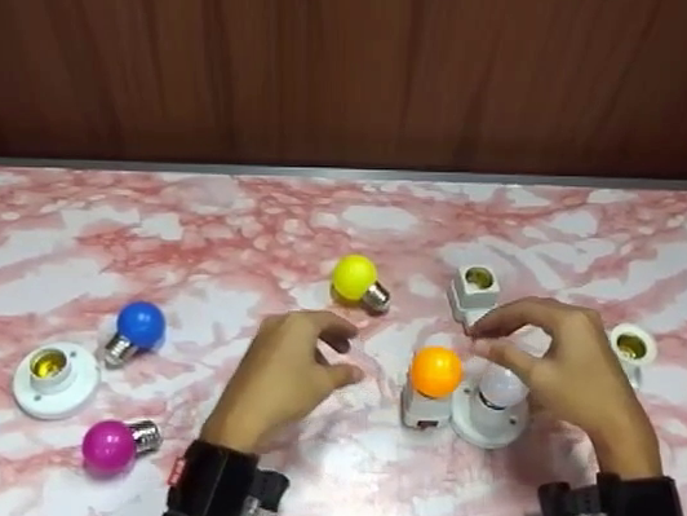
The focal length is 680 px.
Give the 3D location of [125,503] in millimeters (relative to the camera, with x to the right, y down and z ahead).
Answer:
(-184, 206, 554)

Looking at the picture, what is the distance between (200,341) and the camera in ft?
2.17

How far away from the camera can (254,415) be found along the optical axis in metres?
0.48

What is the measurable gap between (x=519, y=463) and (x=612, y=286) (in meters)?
0.25

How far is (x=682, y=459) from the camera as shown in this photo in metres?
0.61

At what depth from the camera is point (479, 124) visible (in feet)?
2.72

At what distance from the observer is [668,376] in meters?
0.67

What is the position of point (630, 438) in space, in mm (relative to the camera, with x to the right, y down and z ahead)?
(207, 129, 474)

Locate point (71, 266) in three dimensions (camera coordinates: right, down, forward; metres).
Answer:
(-0.281, 0.010, 0.714)

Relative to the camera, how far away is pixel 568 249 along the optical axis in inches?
30.56

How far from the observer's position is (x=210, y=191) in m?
0.79

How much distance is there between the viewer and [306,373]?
509 millimetres

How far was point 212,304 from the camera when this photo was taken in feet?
2.28
